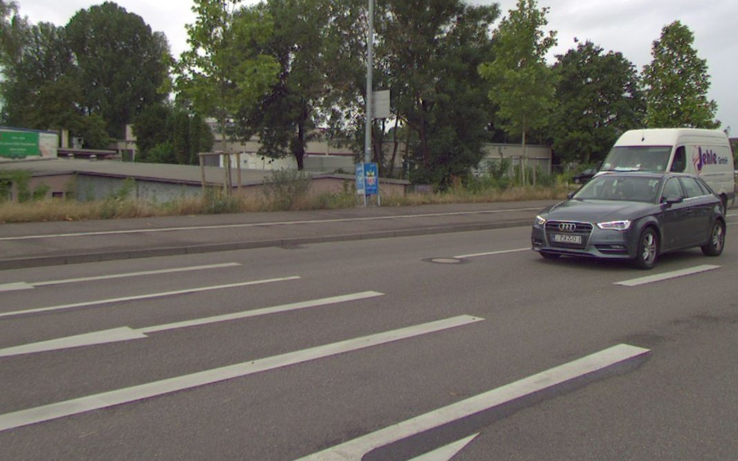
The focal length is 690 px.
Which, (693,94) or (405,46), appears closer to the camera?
(693,94)

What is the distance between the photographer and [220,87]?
57.7 feet

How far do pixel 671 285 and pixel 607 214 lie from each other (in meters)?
1.76

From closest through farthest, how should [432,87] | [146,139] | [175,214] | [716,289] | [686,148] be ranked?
[716,289]
[175,214]
[686,148]
[432,87]
[146,139]

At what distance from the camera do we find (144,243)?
11.5m

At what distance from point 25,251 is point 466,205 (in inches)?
548

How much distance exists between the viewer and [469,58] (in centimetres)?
4075

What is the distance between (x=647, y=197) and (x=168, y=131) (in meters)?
68.0

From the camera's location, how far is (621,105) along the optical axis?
254 feet

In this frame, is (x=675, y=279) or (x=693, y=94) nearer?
(x=675, y=279)

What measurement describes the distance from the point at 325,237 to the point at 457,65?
27558 millimetres

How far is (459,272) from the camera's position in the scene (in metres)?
9.72

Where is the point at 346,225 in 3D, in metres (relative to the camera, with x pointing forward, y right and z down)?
(15.05, -0.51, -0.10)

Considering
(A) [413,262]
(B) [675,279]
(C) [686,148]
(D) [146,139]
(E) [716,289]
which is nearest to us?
(E) [716,289]

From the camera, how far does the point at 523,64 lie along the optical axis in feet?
87.8

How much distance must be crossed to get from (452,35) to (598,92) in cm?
4024

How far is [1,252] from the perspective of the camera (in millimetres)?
9836

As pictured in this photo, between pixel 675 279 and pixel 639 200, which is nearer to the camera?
pixel 675 279

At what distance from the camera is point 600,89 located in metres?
80.4

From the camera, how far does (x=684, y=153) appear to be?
19.2 metres

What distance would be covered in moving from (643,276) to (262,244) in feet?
20.6

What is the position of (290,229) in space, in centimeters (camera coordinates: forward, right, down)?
(1412, -162, -2)

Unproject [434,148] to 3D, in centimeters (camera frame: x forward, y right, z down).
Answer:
(4026, 378, -462)
